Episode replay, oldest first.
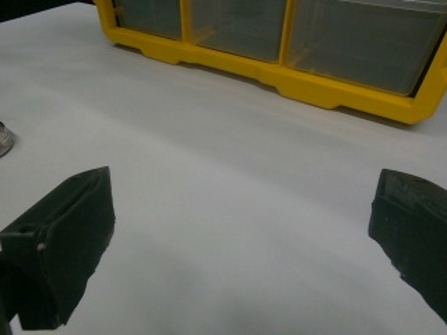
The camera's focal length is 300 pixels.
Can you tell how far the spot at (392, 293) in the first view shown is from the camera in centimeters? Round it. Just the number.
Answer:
16
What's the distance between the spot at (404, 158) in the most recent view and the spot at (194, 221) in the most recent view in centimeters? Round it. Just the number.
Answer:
17
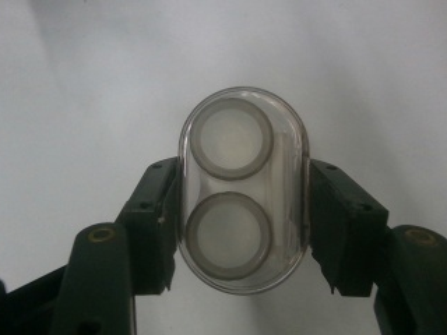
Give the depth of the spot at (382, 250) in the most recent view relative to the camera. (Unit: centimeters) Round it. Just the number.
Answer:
7
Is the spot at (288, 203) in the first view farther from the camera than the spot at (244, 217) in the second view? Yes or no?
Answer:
yes
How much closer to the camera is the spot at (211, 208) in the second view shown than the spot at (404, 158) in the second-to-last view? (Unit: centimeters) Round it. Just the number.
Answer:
16
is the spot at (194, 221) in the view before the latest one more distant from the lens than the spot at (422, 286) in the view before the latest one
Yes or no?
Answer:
yes
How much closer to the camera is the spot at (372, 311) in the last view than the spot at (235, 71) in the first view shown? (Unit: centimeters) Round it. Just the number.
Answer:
18
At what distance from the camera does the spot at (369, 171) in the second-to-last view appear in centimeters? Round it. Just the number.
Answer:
23
